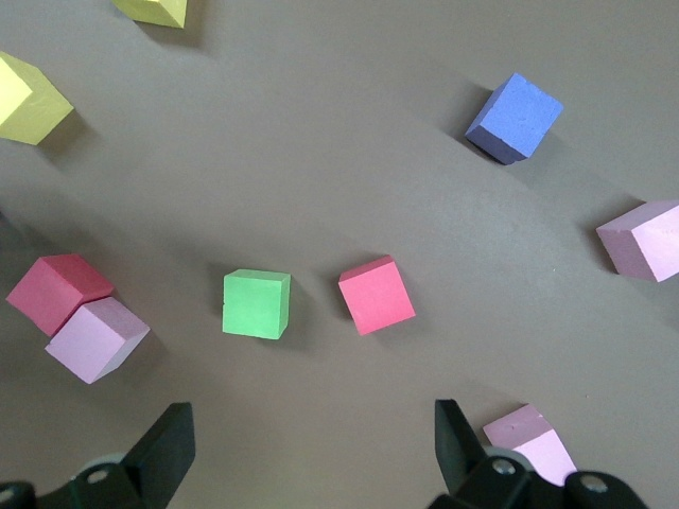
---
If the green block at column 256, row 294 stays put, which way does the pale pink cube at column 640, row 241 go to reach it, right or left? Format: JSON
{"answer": "left"}
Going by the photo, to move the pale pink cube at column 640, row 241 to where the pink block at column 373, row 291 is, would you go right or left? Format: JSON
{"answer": "left"}
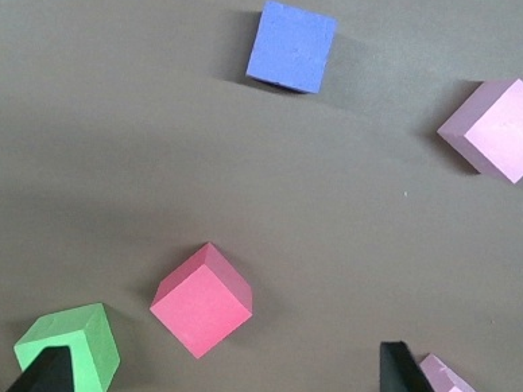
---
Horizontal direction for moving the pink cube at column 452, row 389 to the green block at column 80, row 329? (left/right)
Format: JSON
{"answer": "left"}
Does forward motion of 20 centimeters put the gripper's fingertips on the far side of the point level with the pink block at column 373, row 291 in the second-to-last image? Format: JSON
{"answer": false}
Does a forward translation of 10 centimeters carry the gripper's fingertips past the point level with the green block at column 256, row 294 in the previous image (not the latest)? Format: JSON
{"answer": false}
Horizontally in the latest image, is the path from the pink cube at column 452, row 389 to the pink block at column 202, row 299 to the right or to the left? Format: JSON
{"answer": "left"}
